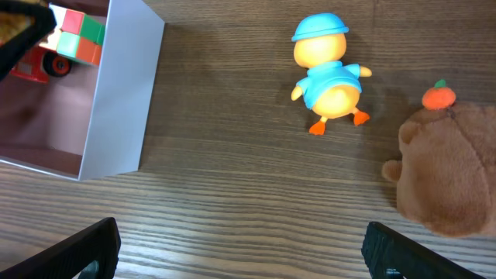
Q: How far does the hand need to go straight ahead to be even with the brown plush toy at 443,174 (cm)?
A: approximately 9.4 centimetres
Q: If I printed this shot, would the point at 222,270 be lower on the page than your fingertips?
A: yes
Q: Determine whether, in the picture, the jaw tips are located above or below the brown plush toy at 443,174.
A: below
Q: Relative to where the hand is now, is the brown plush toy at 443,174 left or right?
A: right
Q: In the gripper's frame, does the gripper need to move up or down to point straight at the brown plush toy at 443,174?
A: down
